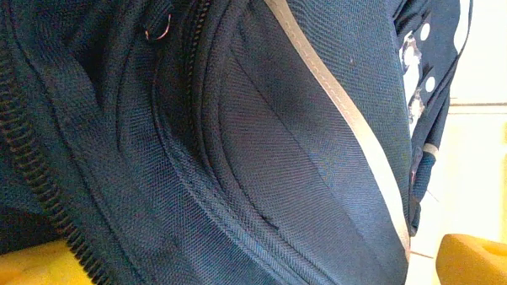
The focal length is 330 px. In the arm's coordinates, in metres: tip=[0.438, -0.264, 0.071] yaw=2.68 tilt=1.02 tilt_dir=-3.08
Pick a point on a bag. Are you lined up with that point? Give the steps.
Bag: pixel (182, 46)
Going straight down, the gripper lands at: (227, 237)
Error right in the image ≈ -0.014 m
Error up in the image ≈ 0.057 m
Image right, in the arm's axes = (cos(yaw), sin(yaw)) = (cos(2.68), sin(2.68)) = (-0.895, 0.445)
Image up, in the arm's axes = (-sin(yaw), cos(yaw)) = (-0.445, -0.895)
Move = error right · image right + error up · image up = -0.014 · (-0.895, 0.445) + 0.057 · (-0.445, -0.895) = (-0.013, -0.057) m
Goal = tip + move = (0.438, -0.264) + (-0.013, -0.057) = (0.425, -0.321) m
Length of the move = √((-0.013)² + (-0.057)²) = 0.058 m
Lined up (within 0.02 m)? 0.058 ≥ 0.02, so no
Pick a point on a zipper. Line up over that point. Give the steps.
Zipper: pixel (203, 6)
Going straight down, the gripper lands at: (227, 237)
Error right in the image ≈ -0.011 m
Error up in the image ≈ 0.068 m
Image right, in the arm's axes = (cos(yaw), sin(yaw)) = (cos(2.68), sin(2.68)) = (-0.895, 0.445)
Image up, in the arm's axes = (-sin(yaw), cos(yaw)) = (-0.445, -0.895)
Move = error right · image right + error up · image up = -0.011 · (-0.895, 0.445) + 0.068 · (-0.445, -0.895) = (-0.020, -0.066) m
Goal = tip + move = (0.438, -0.264) + (-0.020, -0.066) = (0.418, -0.330) m
Length of the move = √((-0.020)² + (-0.066)²) = 0.069 m
Lined up to begin with (within 0.02 m)? 0.069 ≥ 0.02, so no
